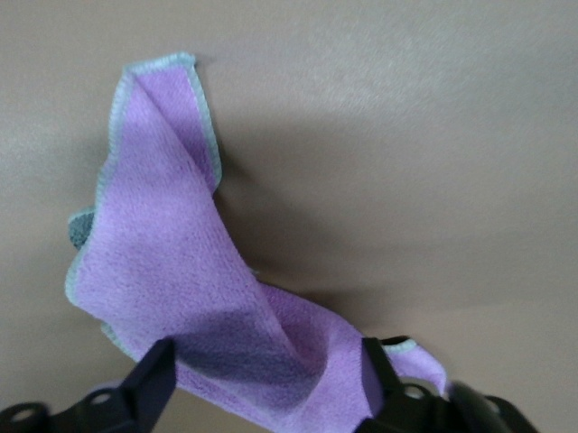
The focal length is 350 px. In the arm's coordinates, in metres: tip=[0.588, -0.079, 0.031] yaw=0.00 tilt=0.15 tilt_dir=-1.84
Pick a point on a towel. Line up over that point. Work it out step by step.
Towel: at (181, 262)
Going straight down, the gripper lands at: (268, 344)
Error right in the picture ~ -0.033 m
Error up in the picture ~ 0.047 m
Picture right, in the arm's axes = (cos(yaw), sin(yaw)) = (cos(0.00), sin(0.00)) = (1.000, 0.000)
Picture up, in the arm's axes = (-sin(yaw), cos(yaw)) = (0.000, 1.000)
Move = error right * picture right + error up * picture up = -0.033 * (1.000, 0.000) + 0.047 * (0.000, 1.000) = (-0.033, 0.047) m
Goal = tip + move = (0.588, -0.079) + (-0.033, 0.047) = (0.555, -0.032) m
Length of the move = sqrt((-0.033)**2 + 0.047**2) = 0.057 m
Lined up already (within 0.02 m)? 0.057 >= 0.02, so no
